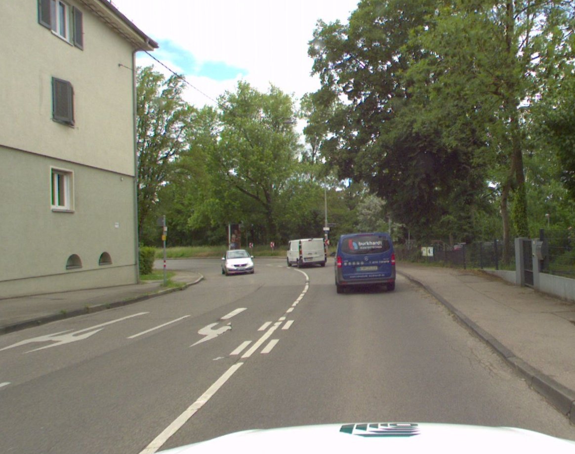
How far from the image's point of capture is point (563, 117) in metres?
8.51

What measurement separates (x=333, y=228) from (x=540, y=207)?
2770 centimetres

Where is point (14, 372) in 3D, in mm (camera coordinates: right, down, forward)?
(-3525, 1928, 7108)

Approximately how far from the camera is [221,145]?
51.1 meters

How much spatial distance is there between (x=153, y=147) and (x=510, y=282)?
3412cm

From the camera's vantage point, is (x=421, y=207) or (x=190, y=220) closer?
(x=421, y=207)

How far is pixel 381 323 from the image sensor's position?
8.82m

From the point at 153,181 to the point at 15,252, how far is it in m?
22.5

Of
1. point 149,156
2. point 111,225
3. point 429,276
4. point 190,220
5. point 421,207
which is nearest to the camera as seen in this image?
point 429,276

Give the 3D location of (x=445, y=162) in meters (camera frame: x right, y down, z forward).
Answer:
(9.26, -3.67, 26.61)

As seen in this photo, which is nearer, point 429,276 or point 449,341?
point 449,341

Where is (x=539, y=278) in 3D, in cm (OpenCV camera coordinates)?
(652, 130, 1134)

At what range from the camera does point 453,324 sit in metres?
8.23

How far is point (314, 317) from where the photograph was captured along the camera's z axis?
10.1 meters

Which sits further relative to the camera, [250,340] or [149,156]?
[149,156]

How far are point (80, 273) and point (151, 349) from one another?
12.4m

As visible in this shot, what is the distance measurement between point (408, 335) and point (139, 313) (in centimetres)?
792

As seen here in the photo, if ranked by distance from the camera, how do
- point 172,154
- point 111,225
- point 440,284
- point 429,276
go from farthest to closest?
point 172,154, point 111,225, point 429,276, point 440,284

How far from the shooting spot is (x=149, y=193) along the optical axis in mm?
39782

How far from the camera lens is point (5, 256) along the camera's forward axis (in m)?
15.7

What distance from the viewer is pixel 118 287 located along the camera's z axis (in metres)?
20.7

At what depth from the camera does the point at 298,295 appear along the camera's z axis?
14810mm

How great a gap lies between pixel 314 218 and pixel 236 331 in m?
47.5
